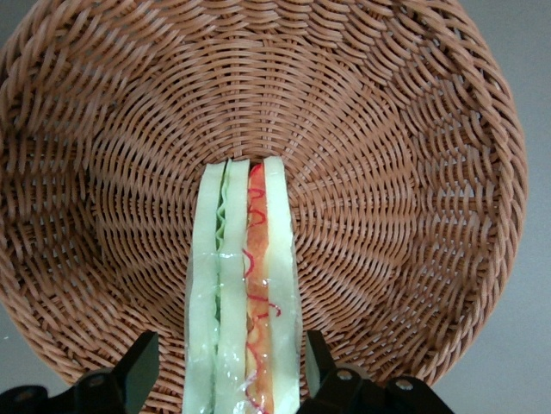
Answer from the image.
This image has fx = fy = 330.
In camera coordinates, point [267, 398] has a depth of 14 centimetres.
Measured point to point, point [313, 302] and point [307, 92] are 14 centimetres apart.
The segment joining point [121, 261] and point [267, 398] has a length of 14 centimetres.
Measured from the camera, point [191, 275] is 16 centimetres away.
